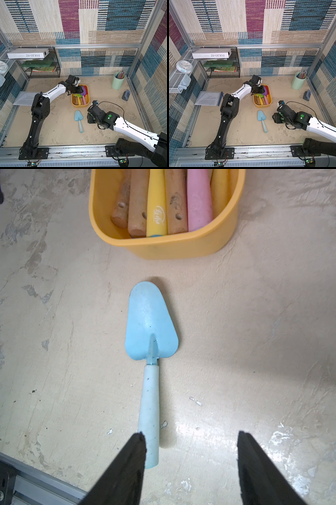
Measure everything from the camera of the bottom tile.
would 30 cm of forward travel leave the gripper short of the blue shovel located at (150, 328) no
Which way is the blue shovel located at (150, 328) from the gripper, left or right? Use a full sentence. Compared with the jaws, the blue shovel located at (150, 328) is off to the left.
